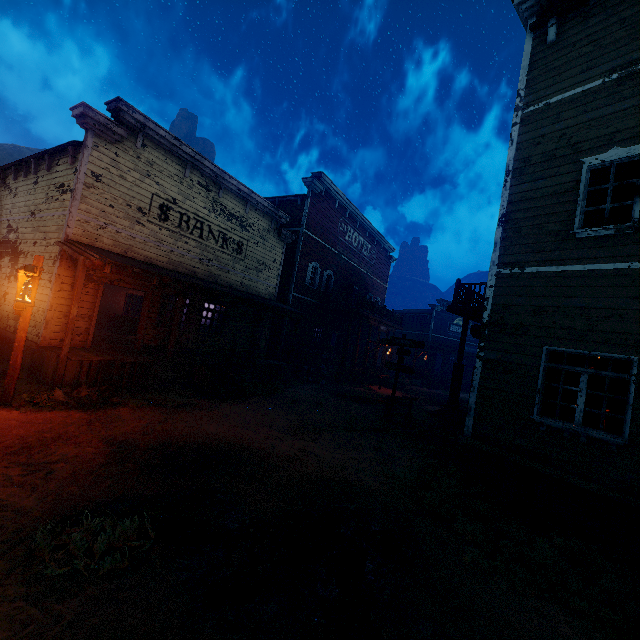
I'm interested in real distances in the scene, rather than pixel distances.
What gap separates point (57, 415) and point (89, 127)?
27.4 feet

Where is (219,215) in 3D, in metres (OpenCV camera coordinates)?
(-4.44, -4.61, 14.12)

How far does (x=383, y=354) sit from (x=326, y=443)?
769 inches

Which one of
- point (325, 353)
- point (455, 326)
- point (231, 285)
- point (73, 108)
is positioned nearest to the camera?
point (73, 108)

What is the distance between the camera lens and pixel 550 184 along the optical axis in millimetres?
7098

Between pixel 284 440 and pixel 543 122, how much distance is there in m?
9.78

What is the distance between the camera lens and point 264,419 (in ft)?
31.2

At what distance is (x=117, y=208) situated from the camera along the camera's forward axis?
10.6 m

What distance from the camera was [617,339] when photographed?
5.83m

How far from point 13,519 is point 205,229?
11.7 meters

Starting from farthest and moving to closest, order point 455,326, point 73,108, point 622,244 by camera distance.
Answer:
point 455,326
point 73,108
point 622,244

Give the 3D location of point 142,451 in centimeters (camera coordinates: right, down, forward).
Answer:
(-336, 249, 606)

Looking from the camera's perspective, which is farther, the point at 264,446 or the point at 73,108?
the point at 73,108

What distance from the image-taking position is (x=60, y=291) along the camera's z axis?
9.59 m

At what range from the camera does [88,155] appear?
9734 millimetres

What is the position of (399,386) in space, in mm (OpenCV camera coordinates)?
(6180, 5169, 24875)

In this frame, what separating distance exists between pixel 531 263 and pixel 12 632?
9.28 metres

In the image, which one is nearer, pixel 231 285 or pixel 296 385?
pixel 231 285

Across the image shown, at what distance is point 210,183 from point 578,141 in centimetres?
1231

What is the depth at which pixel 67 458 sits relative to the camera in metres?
5.32

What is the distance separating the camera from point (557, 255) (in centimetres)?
677

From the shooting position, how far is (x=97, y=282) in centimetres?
1038

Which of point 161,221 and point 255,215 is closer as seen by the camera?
point 161,221
